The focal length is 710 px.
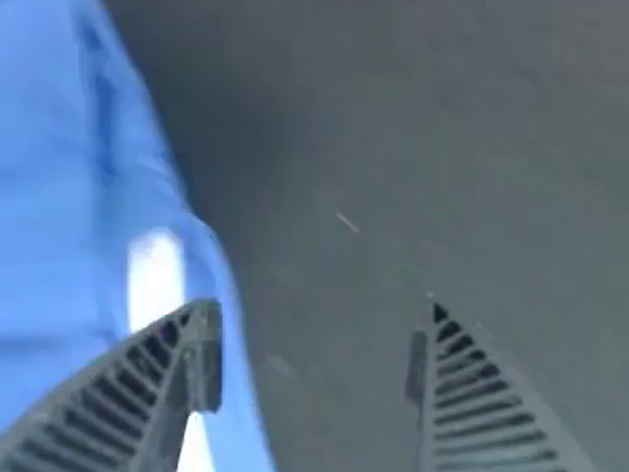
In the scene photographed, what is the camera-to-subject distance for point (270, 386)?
0.619ft

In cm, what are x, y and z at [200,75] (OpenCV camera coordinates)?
(-3.2, -4.5, 19.9)

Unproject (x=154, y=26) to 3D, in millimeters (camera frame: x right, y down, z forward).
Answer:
(-45, -60, 200)

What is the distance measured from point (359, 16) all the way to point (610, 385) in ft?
0.408

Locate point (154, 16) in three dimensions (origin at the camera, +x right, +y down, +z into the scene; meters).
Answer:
(-0.045, -0.063, 0.200)

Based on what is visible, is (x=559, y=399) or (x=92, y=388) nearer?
(x=92, y=388)

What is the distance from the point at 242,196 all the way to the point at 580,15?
4.59 inches

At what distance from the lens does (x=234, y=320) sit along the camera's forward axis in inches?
7.47

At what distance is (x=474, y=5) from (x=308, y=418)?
0.422 feet

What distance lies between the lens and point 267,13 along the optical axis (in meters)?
0.205

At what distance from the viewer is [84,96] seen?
0.195 metres

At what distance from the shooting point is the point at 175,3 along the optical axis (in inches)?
7.94

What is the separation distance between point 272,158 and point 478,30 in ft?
0.240

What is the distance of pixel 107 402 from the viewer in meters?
0.098

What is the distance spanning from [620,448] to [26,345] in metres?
0.159

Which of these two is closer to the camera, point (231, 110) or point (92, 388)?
point (92, 388)

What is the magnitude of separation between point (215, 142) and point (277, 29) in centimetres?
3.9

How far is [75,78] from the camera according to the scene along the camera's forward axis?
19.5 centimetres

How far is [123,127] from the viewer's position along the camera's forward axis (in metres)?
0.195

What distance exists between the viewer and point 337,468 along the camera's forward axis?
0.188 meters

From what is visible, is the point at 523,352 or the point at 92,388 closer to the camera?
the point at 92,388
